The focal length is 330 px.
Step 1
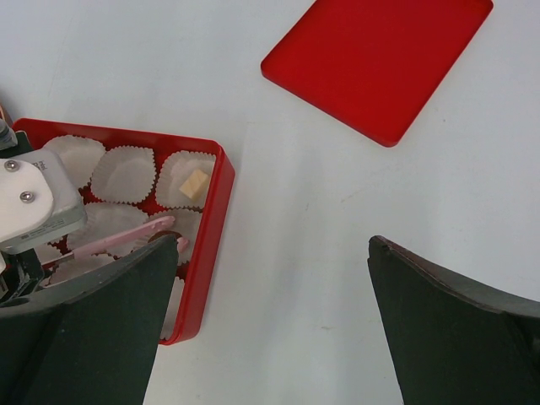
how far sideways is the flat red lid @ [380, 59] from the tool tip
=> 13.5 centimetres right
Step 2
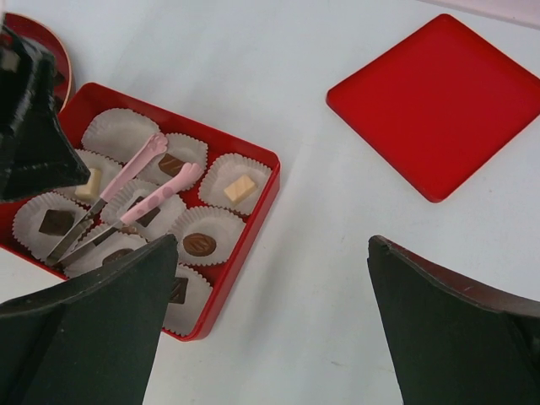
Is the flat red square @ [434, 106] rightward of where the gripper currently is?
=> Yes
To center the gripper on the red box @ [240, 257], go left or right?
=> Left
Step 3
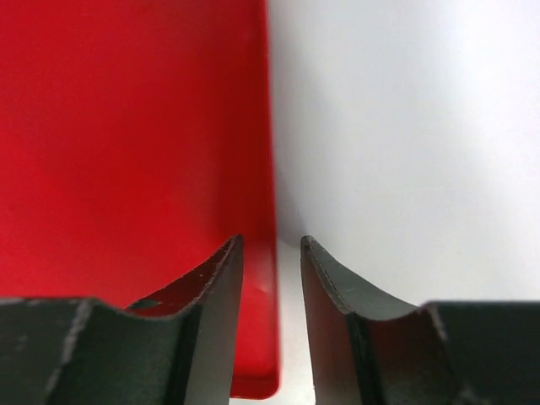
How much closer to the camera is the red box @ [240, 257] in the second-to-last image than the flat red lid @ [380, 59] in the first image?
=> 8.2 centimetres
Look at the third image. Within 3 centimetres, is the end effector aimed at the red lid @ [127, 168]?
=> No
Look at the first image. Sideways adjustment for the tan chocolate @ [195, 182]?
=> 8.7 centimetres left
